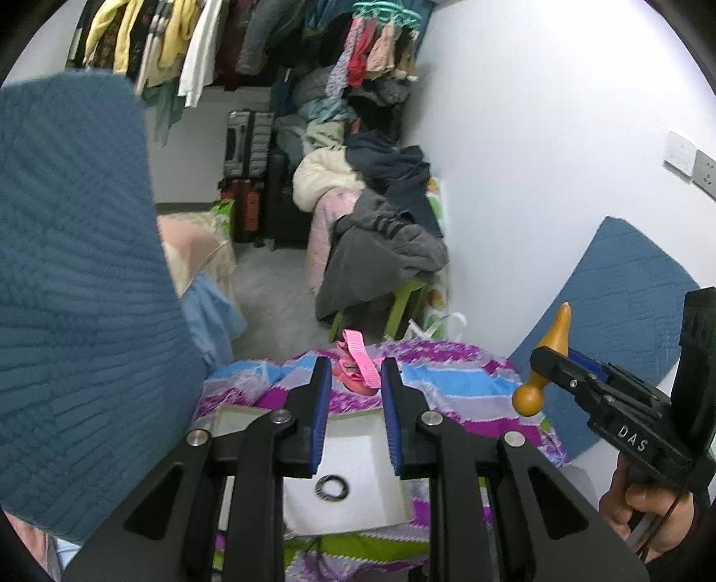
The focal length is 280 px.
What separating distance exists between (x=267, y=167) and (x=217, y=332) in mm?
1151

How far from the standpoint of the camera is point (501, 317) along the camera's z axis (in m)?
0.781

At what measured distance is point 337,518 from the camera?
0.312 metres

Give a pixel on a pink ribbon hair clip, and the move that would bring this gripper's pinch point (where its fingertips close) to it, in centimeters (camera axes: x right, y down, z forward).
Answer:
(355, 364), offset (0.0, -0.1, 0.4)

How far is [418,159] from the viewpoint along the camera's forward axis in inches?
43.90

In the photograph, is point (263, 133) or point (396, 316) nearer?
point (396, 316)

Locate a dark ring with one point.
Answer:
(331, 487)

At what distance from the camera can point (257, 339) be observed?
109.5 cm

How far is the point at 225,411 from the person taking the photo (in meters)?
0.332

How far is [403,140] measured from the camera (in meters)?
1.413

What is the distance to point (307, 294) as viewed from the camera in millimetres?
1401

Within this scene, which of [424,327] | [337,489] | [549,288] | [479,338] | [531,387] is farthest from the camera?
[424,327]

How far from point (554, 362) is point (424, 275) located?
75.3 centimetres

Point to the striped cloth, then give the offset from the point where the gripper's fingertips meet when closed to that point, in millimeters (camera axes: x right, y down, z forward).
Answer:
[452, 386], offset (217, 165, 428)

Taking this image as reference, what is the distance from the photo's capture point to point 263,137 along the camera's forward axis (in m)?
1.271

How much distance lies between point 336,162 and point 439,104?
0.605 meters

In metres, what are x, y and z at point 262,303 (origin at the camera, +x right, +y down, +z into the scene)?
(-0.444, 0.038, 1.284)

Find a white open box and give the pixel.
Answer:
(359, 511)

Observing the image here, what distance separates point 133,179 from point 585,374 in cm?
41.3

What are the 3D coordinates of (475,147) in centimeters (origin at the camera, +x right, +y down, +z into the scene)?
(46.1, -56.5, 87.4)

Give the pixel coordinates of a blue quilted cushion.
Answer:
[80,290]

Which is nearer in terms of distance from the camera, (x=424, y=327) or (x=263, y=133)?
(x=424, y=327)
